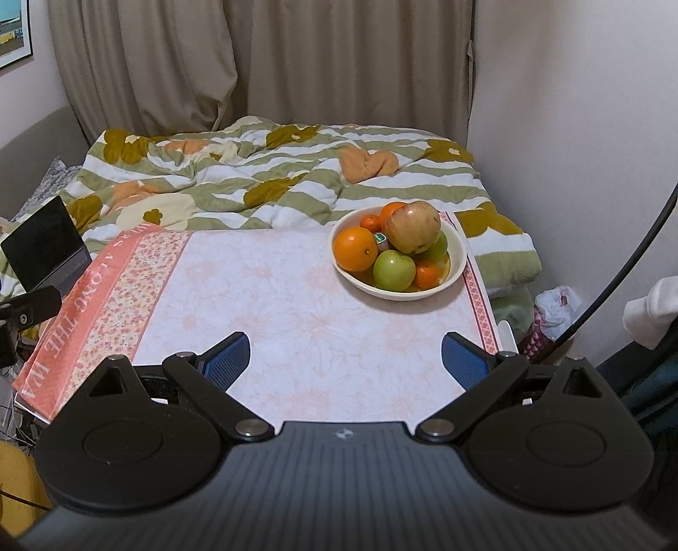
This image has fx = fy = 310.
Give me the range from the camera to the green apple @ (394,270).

391 millimetres

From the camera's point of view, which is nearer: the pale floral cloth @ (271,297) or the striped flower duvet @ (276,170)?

the pale floral cloth

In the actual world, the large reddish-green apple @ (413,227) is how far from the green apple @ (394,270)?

59 millimetres

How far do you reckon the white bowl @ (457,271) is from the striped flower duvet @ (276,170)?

816 millimetres

